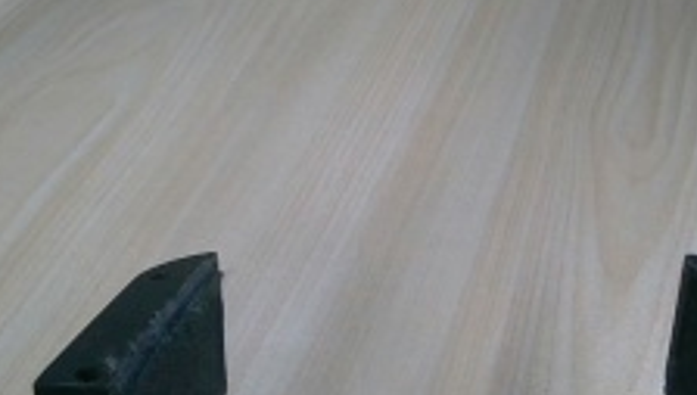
Is point x=521, y=346 further back in the scene than point x=32, y=209? No.
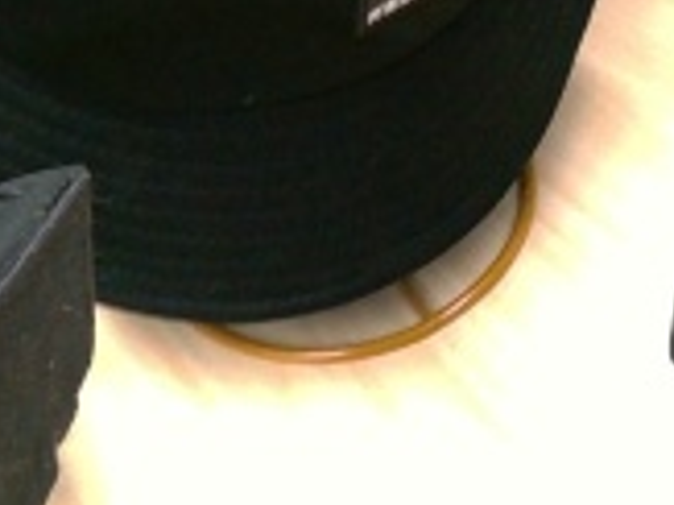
Is point x=150, y=55 further back in the scene than point x=361, y=449? No.
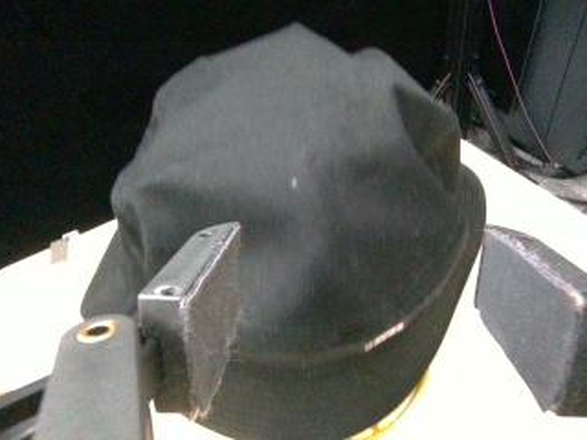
Is point x=386, y=156 further back in the scene than point x=582, y=193? No.
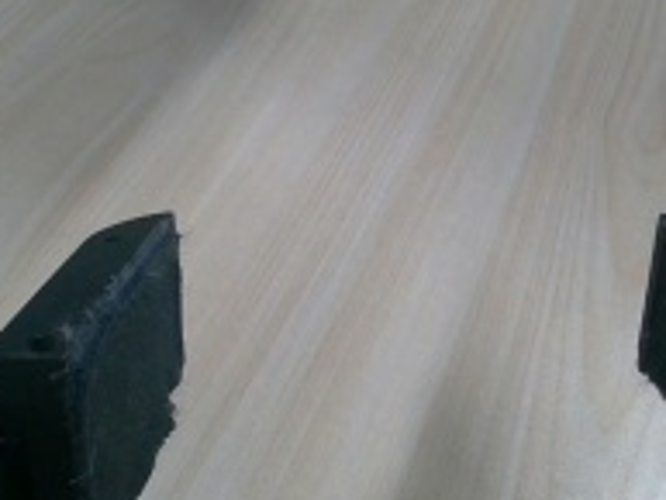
Is point x=215, y=422 further back in the scene than point x=5, y=184? No.
